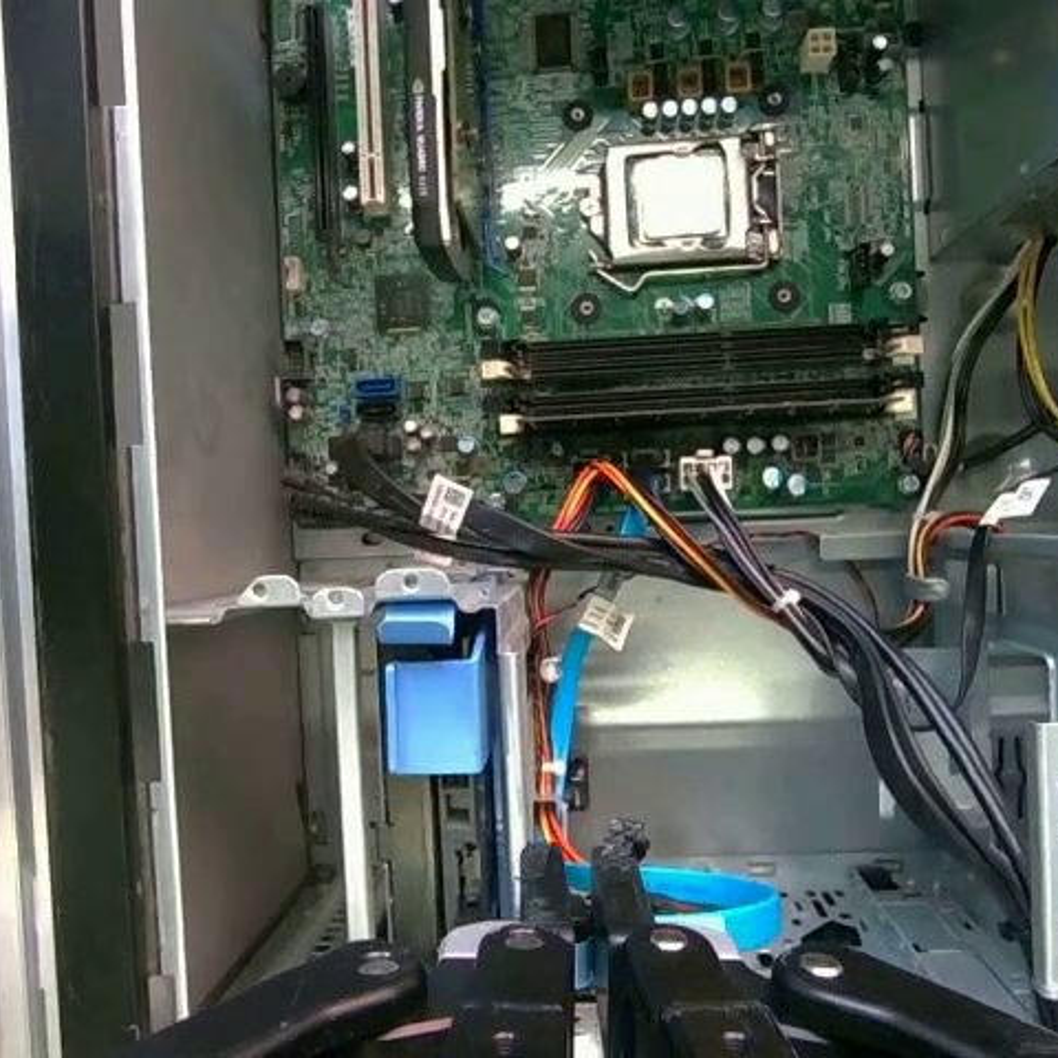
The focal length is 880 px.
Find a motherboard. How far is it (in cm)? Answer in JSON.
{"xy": [587, 230], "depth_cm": 33.8}
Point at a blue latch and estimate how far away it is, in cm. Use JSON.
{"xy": [435, 695], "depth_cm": 20.3}
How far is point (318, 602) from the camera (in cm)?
20.3
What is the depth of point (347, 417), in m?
0.341
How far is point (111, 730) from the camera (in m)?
0.191
